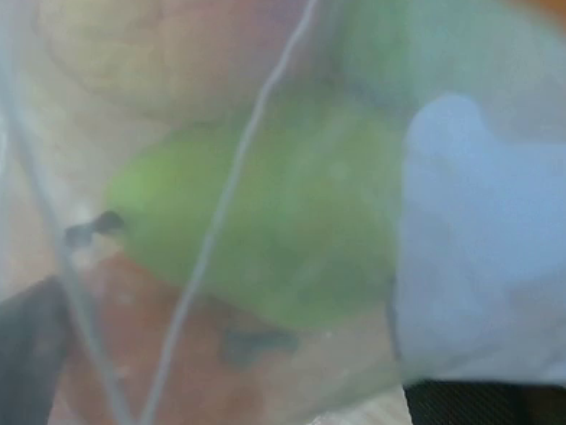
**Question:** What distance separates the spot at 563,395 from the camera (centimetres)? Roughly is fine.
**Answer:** 8

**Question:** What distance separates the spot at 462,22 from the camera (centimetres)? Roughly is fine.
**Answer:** 19

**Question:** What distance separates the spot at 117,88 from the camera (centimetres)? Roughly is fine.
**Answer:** 21

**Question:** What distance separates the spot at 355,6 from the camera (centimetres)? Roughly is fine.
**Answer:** 19

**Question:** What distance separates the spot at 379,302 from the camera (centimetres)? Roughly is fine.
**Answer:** 20

